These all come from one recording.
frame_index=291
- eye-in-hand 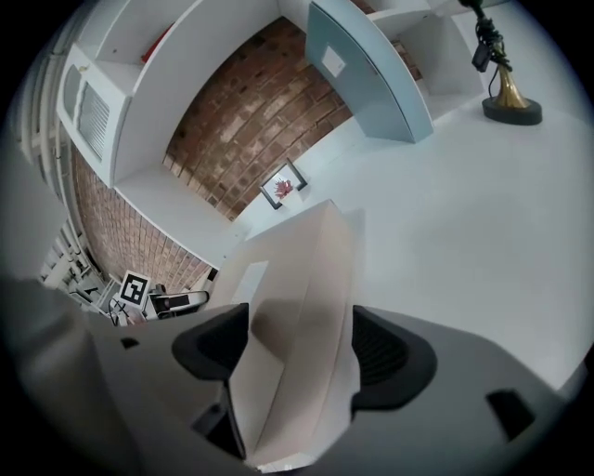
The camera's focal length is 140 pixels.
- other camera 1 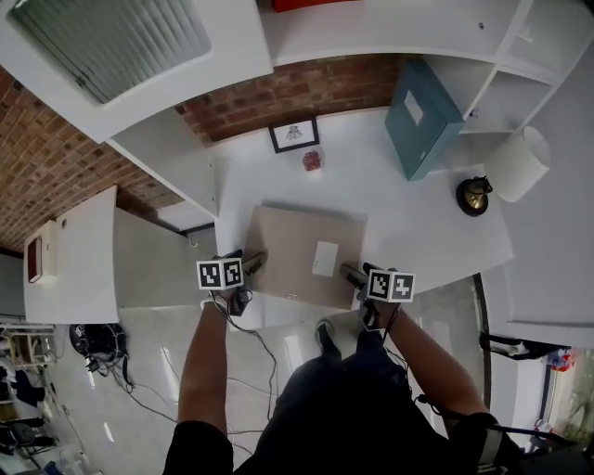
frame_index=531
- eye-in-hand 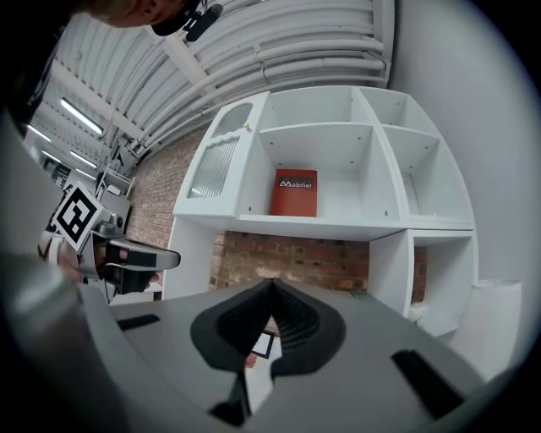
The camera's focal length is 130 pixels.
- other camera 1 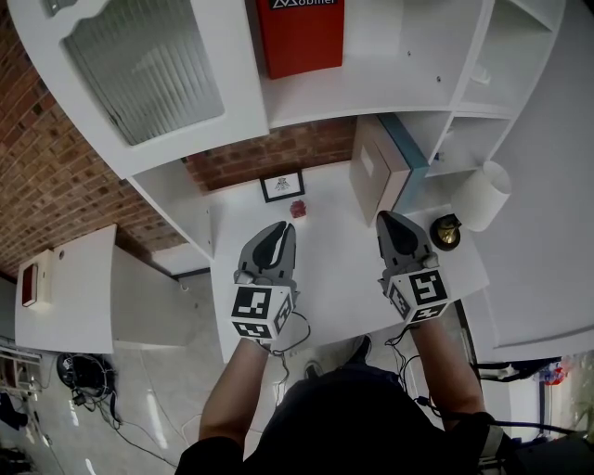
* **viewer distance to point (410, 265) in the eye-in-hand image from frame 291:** 111mm.
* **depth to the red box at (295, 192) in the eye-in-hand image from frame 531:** 484mm.
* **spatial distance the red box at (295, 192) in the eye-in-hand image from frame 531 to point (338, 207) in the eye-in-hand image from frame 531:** 190mm.
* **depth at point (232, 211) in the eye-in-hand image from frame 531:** 317mm.
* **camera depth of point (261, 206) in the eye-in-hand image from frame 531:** 457mm.
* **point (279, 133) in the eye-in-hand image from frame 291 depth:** 447mm.
